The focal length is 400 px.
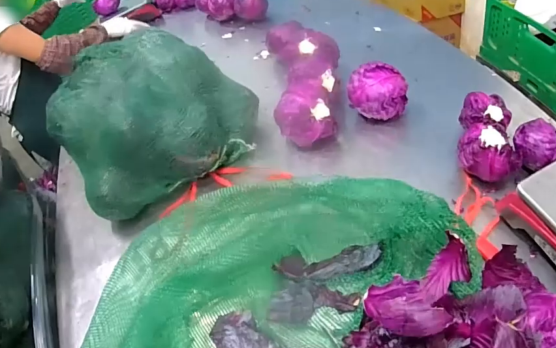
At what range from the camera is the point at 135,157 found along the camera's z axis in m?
0.710

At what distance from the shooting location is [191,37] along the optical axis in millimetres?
1406

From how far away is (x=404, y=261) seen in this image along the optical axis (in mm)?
556

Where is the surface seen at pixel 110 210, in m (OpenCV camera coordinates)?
(-0.332, 0.060, 0.741)

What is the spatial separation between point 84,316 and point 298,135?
1.713 feet

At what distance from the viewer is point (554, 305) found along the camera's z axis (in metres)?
0.434

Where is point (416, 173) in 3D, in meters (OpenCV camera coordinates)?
(0.258, -0.007, 0.724)

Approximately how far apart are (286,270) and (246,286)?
69mm

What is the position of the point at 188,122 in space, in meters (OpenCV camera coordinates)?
(-0.168, -0.102, 0.742)

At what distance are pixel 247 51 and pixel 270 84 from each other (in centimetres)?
23.2

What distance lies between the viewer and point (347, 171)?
748 millimetres

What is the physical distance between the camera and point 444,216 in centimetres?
51.5

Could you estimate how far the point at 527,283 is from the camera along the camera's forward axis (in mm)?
476

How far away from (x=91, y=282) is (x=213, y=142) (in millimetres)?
364

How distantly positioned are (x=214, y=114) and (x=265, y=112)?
7.11 inches

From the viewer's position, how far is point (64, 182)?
3.179ft

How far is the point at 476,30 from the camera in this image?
202.4 cm
